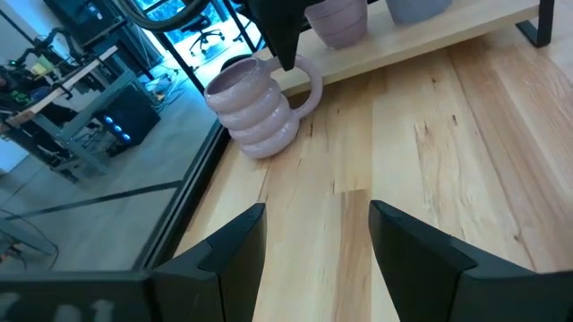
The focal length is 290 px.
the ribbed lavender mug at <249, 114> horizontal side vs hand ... Left
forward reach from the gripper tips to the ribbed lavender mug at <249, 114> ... 23.5 centimetres
